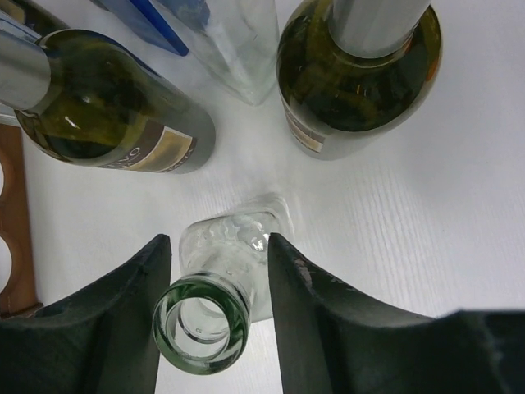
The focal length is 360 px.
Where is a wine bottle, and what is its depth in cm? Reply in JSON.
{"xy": [361, 45], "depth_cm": 11.9}
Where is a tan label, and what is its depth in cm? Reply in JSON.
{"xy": [165, 147], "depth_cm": 24.1}
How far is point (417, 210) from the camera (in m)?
0.326
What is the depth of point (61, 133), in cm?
17.0
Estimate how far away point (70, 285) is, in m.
0.409
